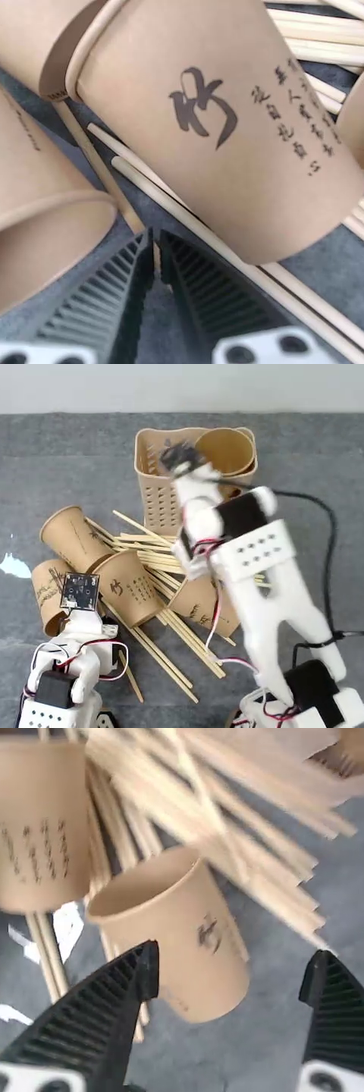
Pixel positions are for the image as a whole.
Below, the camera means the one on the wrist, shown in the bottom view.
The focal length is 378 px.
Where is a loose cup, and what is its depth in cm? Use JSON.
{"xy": [171, 934], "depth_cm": 18.3}
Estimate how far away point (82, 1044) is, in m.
0.086
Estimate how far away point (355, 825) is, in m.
0.253
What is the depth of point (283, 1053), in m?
0.280
